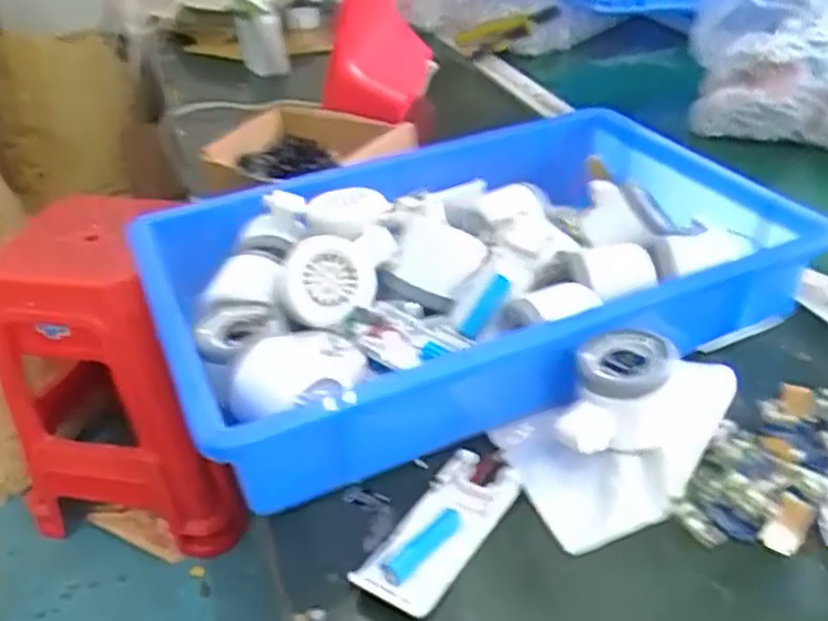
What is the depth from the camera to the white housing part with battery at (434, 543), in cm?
41.0
